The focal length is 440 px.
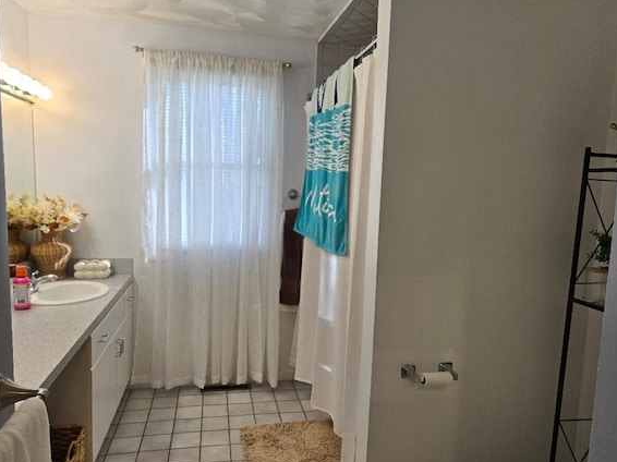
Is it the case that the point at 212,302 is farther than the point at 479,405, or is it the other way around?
the point at 212,302

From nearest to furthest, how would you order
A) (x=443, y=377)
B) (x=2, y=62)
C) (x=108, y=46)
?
(x=443, y=377), (x=2, y=62), (x=108, y=46)

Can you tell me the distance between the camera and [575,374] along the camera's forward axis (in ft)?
5.34

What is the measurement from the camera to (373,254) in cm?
145

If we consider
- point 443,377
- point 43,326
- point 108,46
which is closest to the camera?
point 443,377

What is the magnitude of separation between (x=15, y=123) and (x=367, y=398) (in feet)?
8.07

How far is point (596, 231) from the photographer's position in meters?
1.54

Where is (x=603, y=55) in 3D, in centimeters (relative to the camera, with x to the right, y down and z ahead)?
(100, -59, 150)

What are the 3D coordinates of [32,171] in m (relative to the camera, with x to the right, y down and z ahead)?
(-1.73, -0.37, 2.78)

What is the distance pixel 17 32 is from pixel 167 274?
5.44ft

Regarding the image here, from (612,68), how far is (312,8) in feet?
5.17

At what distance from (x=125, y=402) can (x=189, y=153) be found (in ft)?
5.52

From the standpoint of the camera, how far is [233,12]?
8.49 ft

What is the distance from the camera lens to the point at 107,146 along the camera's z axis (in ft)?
9.42

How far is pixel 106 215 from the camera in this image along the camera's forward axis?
2.92 m

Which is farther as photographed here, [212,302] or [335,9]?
[212,302]

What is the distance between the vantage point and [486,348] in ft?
5.02

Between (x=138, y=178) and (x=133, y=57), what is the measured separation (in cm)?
76

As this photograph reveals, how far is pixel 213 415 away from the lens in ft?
9.04

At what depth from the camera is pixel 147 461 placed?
2.27 m

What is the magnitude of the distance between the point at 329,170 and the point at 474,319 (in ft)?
3.54

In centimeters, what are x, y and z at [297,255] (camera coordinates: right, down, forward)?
(-8, 17, 310)

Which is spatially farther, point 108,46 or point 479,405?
point 108,46
